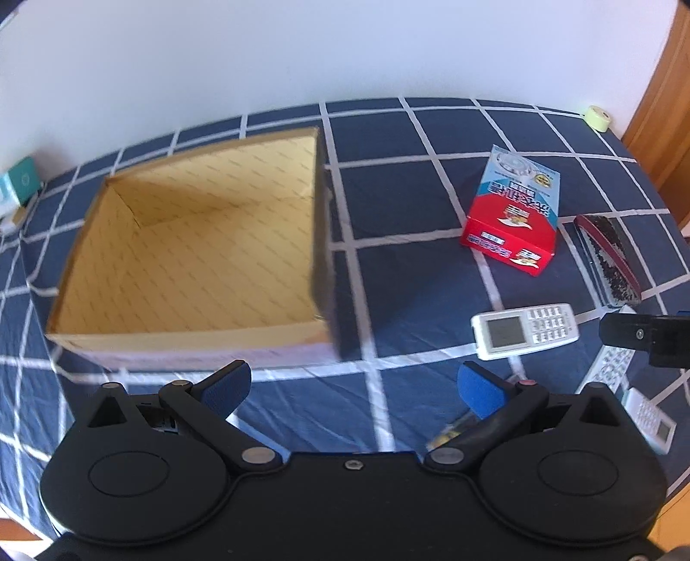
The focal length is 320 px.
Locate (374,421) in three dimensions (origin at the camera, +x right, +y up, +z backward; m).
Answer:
(0.023, -0.130, -0.290)

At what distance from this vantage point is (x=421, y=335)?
328 mm

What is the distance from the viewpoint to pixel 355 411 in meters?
0.296

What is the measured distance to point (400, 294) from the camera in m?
0.352

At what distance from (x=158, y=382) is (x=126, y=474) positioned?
1.080ft

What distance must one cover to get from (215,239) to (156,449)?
1.232 ft

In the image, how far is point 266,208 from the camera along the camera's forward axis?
16.29 inches

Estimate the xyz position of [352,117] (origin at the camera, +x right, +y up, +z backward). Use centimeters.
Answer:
(0.5, 30.2, -51.5)

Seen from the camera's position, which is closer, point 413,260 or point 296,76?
point 413,260

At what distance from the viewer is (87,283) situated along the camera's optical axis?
30.2 cm

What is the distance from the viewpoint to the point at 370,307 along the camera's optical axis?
1.135 feet

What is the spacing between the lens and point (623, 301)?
0.305 meters

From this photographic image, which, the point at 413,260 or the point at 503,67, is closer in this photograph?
the point at 413,260

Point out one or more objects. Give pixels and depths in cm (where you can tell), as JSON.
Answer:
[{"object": "teal box", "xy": [21, 184]}, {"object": "empty open cardboard box", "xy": [189, 258], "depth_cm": 38.0}]

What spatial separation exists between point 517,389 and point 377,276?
27.7 cm

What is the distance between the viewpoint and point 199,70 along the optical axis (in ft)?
1.469

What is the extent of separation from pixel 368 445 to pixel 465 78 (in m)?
0.638

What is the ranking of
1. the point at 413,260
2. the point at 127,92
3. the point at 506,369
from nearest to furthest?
1. the point at 506,369
2. the point at 413,260
3. the point at 127,92
